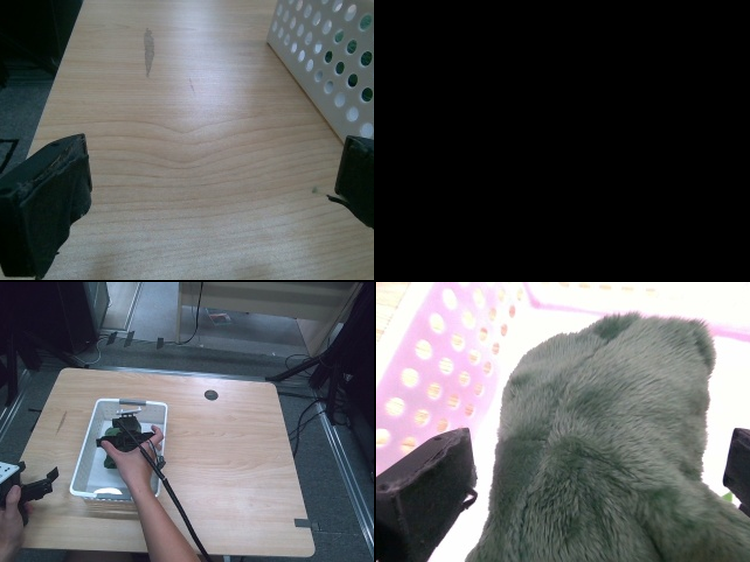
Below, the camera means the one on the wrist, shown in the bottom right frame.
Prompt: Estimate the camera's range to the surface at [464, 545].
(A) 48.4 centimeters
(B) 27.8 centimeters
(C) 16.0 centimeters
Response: (C) 16.0 centimeters

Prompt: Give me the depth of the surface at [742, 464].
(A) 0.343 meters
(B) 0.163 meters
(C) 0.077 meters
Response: (C) 0.077 meters

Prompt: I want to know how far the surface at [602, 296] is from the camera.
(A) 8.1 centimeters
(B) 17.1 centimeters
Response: (B) 17.1 centimeters

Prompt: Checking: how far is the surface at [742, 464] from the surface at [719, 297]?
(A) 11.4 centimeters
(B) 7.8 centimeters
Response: (A) 11.4 centimeters

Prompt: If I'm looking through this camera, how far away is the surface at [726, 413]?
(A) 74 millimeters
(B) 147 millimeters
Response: (B) 147 millimeters

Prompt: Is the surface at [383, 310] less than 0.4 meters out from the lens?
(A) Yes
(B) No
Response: (A) Yes

